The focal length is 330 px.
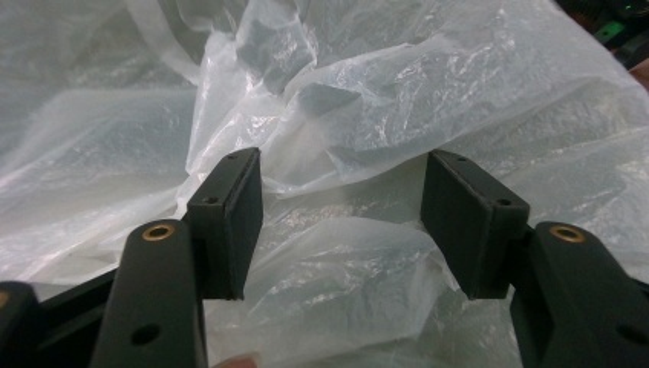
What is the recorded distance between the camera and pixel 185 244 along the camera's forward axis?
70 mm

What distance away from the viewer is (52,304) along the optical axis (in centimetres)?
6.6

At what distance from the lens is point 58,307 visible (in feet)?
0.218

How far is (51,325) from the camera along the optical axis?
0.215ft

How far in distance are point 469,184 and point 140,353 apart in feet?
0.261

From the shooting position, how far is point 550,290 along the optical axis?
0.062 m

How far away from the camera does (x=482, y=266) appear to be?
0.080 metres

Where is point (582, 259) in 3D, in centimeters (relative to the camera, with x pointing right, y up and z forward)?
(5.1, -1.5, 6.5)

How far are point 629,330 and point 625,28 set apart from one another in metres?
0.254

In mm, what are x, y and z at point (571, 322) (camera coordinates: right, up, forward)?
(41, -23, 54)

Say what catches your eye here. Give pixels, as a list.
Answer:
- bag [345,138]

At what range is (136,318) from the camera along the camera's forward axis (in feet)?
0.174

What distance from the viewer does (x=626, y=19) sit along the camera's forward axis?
0.706 feet
